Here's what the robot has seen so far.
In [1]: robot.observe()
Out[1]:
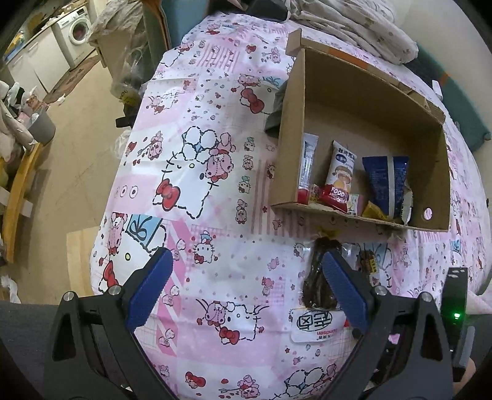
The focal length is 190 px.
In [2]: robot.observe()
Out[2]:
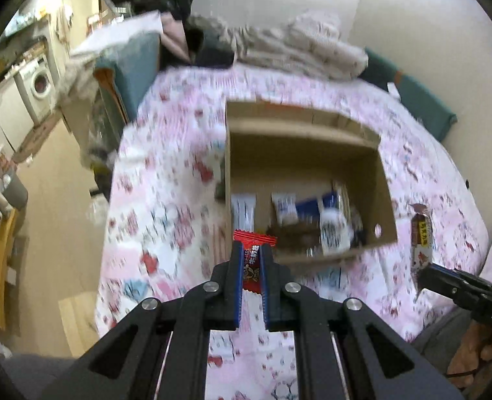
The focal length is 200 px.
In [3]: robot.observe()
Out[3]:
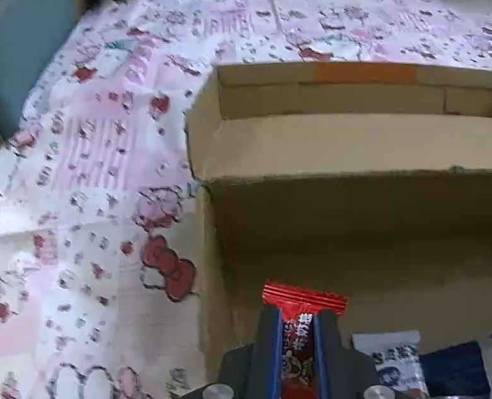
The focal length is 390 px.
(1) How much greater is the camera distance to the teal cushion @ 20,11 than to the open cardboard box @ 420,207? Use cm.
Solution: 20.3
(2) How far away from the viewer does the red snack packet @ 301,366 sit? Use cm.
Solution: 11.5
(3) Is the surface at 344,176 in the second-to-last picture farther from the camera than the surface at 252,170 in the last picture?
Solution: Yes
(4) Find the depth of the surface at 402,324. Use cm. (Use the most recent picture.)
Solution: 23.7
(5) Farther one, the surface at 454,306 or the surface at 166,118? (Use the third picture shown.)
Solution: surface at 166,118
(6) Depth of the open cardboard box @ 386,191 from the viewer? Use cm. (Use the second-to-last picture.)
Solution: 29.1
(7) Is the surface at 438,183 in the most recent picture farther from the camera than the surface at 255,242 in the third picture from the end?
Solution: No
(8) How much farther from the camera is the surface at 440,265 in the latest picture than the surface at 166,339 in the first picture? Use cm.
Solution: 9.5
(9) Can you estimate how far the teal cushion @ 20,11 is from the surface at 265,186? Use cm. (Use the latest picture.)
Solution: 46.0
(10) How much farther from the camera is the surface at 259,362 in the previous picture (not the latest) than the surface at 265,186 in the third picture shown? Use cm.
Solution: 4.3
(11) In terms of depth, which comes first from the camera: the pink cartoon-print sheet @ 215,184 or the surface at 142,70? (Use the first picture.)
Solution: pink cartoon-print sheet @ 215,184
